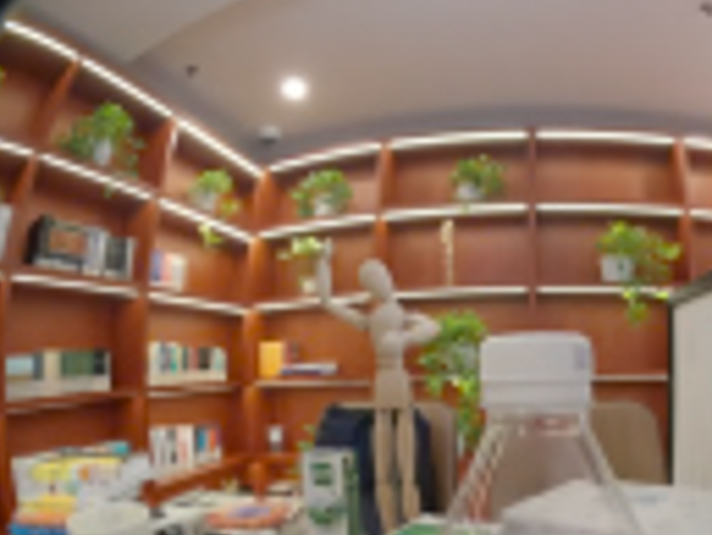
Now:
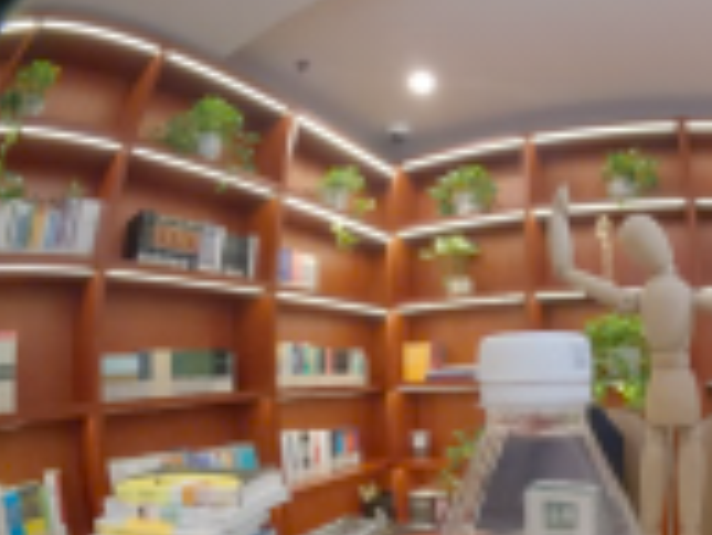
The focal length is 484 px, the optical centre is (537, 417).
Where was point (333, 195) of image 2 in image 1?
[204, 197]
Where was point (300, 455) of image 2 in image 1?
[168, 450]
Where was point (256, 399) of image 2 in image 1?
[129, 397]
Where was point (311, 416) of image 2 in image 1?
[177, 412]
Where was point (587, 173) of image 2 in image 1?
[438, 178]
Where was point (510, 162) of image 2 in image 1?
[366, 167]
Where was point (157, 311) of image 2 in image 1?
[49, 313]
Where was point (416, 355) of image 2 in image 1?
[271, 353]
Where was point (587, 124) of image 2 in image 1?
[443, 131]
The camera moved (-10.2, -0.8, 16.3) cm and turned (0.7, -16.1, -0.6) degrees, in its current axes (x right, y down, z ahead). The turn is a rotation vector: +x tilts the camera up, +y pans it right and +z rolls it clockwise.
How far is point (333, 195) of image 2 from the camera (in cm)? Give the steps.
Same point in image 1: (204, 197)
Lens distortion: too large to triangulate
Depth ≈ 207.6 cm
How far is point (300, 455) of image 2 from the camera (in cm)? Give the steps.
Same point in image 1: (168, 450)
Lens distortion: too large to triangulate
Depth ≈ 203.8 cm
